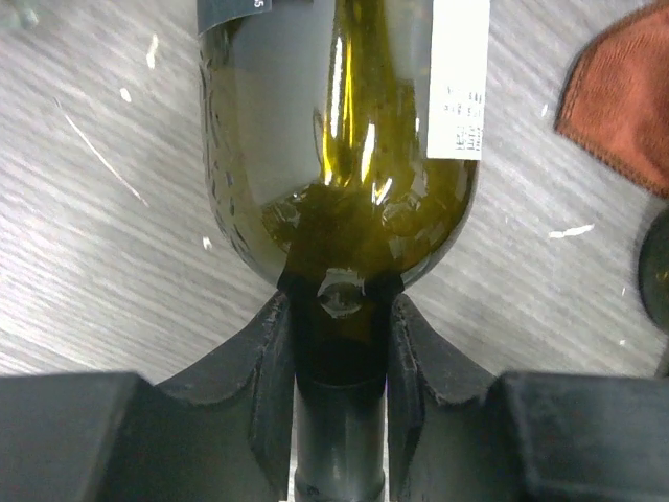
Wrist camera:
[request] What distance separates point x=320, y=243 from the camera, in cm?
[reply] 11.2
[request] Is point x=284, y=33 more remote from the camera than point x=101, y=71?
[reply] No
[request] Estimate how far from the lens point x=427, y=73 is. [cm]
[reply] 10.3
[request] Tell me how far into the scene point x=307, y=94 sits, measured from the camera. [cm]
[reply] 10.1
[request] What's nearer the camera in this picture, point x=369, y=269 or point x=195, y=268?
[reply] point x=369, y=269
[request] what is distance between point x=195, y=268 and point x=369, y=269
[cm]
[reply] 7.3
